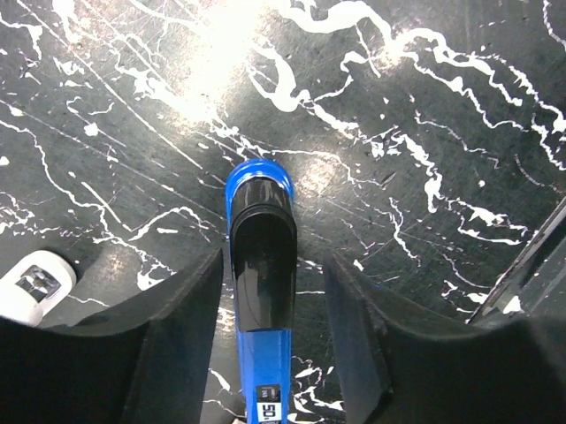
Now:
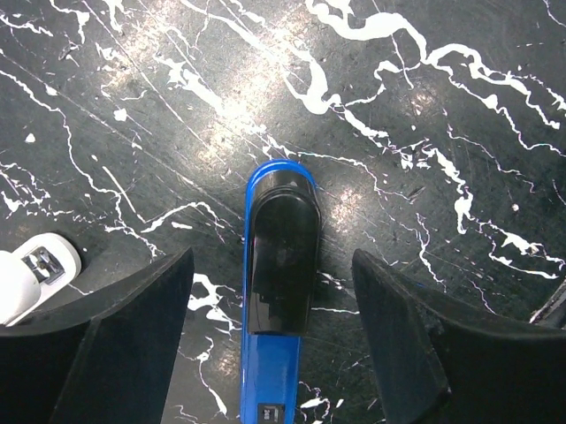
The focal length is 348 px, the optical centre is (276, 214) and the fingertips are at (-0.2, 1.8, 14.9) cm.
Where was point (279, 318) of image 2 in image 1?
[266, 318]
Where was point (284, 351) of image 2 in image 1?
[274, 341]
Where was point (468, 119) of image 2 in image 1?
[434, 104]
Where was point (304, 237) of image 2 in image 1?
[282, 248]
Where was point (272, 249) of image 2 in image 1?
[254, 261]
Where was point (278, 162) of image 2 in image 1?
[253, 163]
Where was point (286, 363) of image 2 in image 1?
[277, 351]
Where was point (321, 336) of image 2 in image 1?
[309, 316]
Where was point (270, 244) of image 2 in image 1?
[251, 257]
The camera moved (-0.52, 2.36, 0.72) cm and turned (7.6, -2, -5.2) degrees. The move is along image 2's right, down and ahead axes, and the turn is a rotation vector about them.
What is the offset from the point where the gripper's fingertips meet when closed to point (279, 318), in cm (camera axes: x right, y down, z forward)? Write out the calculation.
Match in image 1: (266, 318)
Lens distortion: small
Without the rotation = (266, 318) rotated by (-7.6, 2, 5.2) degrees = (266, 370)
Disparity in y = 370 − 318 = 52 px
Pixels from centre = 370 − 214 = 156 px
Depth = (focal length × move down − pixels from centre × move ahead) ÷ disparity = (348 × 2.36 − 156 × 0.72) ÷ 52 = (821.28 − 112.32) ÷ 52 = 708.96 ÷ 52 = 13.6 cm
Right of the camera = (x − centre x) × depth ÷ focal length = (279 − 276) × 13.6 ÷ 348 = 0.1 cm
Down from the camera = (y − centre y) × depth ÷ focal length = (318 − 214) × 13.6 ÷ 348 = 4.1 cm
Offset = (right, down, depth) − fingertips = (0.1, 4.1, 13.6) − (-0.2, 1.8, 14.9) = (0.3, 2.3, -1.3) cm
If I closed now, would that point be between the fingertips? maybe
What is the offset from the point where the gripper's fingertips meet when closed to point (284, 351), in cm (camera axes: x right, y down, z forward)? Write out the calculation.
Match in image 1: (274, 341)
Lens distortion: small
Without the rotation = (274, 341) rotated by (-7.6, 2, 5.2) degrees = (272, 396)
Disparity in y = 396 − 351 = 45 px
Pixels from centre = 396 − 214 = 182 px
Depth = (focal length × move down − pixels from centre × move ahead) ÷ disparity = (348 × 2.36 − 182 × 0.72) ÷ 45 = (821.28 − 131.04) ÷ 45 = 690.24 ÷ 45 = 15.3 cm
Right of the camera = (x − centre x) × depth ÷ focal length = (284 − 276) × 15.3 ÷ 348 = 0.4 cm
Down from the camera = (y − centre y) × depth ÷ focal length = (351 − 214) × 15.3 ÷ 348 = 6.0 cm
Offset = (right, down, depth) − fingertips = (0.4, 6.0, 15.3) − (-0.2, 1.8, 14.9) = (0.6, 4.2, 0.4) cm
If I closed now, would that point be between the fingertips? no
